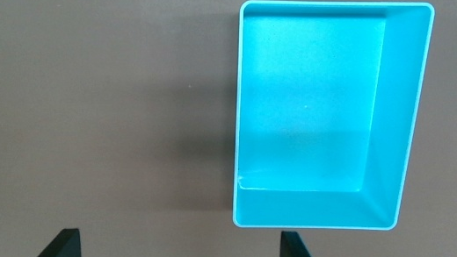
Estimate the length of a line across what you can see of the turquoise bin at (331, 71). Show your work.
Real span ~ 25.3 cm
Edges: (236, 111), (414, 117)
Span in the image = sqrt((414 - 236)**2 + (117 - 111)**2) = 178 px
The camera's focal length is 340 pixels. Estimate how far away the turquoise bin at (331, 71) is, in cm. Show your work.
Depth = focal length * real span / span in the image = 340 * 25.3 / 178 = 48.3 cm
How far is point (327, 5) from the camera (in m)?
0.431
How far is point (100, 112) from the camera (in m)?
0.568
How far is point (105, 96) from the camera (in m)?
0.561
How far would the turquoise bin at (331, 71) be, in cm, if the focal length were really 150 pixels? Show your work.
Depth = focal length * real span / span in the image = 150 * 25.3 / 178 = 21.3 cm
